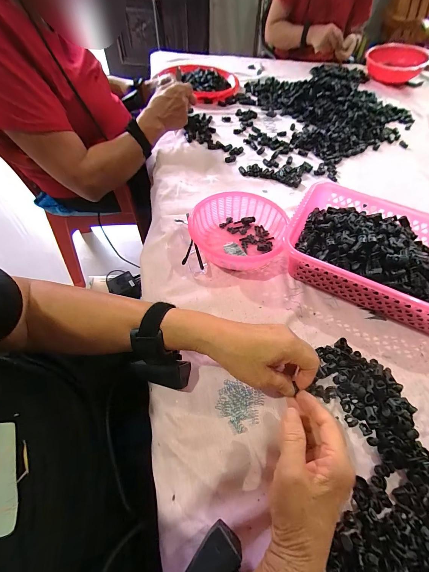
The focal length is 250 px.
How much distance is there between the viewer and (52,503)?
0.25 metres

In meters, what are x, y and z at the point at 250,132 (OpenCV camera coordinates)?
(0.103, -0.417, 0.728)

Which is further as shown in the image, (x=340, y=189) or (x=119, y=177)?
(x=119, y=177)

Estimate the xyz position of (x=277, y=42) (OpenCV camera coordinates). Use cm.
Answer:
(28.3, -106.3, 119.0)

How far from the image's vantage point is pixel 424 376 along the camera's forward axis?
325 mm

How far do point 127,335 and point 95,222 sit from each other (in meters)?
0.62

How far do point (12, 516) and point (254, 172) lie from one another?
652 mm

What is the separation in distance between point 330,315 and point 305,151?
1.644ft

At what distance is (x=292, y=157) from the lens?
2.156 ft

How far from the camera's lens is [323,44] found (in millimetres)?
1118

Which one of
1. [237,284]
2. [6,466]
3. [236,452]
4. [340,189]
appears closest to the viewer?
[6,466]

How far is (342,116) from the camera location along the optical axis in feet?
2.45

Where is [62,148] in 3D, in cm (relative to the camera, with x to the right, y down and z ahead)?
(-29.4, -26.5, 53.4)

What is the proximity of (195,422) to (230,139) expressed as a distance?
68.4 cm

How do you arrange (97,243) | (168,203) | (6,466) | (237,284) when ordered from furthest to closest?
1. (97,243)
2. (168,203)
3. (237,284)
4. (6,466)

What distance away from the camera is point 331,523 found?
0.18 metres

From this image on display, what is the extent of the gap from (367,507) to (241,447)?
137 millimetres

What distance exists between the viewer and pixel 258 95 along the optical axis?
86.7 cm

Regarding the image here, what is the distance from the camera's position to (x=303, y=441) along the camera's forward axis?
21.5 centimetres

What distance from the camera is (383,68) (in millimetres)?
1082

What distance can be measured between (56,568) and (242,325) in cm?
29.2

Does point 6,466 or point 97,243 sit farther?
point 97,243
